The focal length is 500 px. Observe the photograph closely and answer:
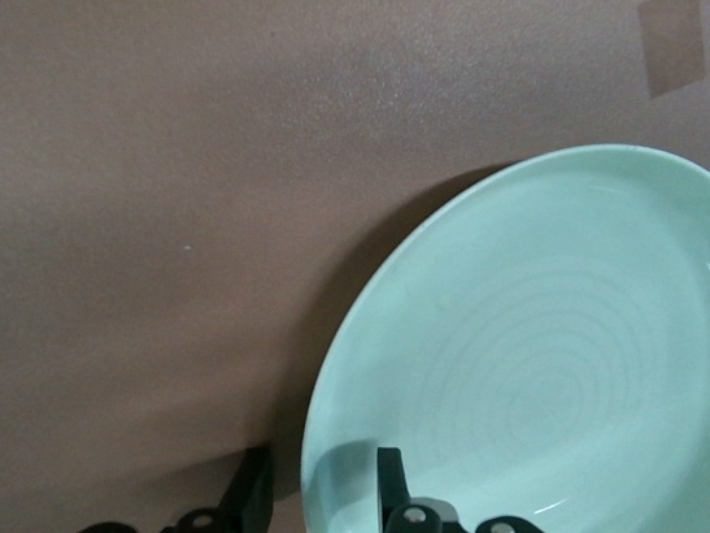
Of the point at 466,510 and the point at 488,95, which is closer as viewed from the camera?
the point at 488,95

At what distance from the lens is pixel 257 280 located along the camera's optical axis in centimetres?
14.2

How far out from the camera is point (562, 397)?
0.182m

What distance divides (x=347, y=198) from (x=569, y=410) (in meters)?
0.116

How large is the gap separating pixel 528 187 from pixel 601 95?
0.040m

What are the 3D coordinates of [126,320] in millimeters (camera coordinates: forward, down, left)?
(134, 14, 61)

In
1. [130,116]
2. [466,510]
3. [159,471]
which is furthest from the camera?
[466,510]

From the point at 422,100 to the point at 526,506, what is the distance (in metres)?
0.153

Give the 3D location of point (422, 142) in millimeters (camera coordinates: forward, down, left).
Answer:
(147, -36, -20)

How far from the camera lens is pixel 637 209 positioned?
0.170 m

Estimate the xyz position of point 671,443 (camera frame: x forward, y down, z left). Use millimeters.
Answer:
(203, 73, -131)

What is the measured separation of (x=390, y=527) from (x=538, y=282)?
9.4 centimetres

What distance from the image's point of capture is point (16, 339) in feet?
0.417

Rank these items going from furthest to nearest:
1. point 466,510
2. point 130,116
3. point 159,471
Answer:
point 466,510 → point 159,471 → point 130,116

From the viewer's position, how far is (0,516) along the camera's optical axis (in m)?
0.135

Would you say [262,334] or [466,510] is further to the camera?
[466,510]

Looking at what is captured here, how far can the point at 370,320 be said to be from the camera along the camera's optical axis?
0.492 feet

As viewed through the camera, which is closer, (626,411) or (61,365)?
(61,365)

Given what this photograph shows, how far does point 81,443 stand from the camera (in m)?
0.137

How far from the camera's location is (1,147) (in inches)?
4.64

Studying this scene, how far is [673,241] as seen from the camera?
17.7 centimetres

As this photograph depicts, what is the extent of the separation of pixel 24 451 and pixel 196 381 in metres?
0.048

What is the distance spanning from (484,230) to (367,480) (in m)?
0.089
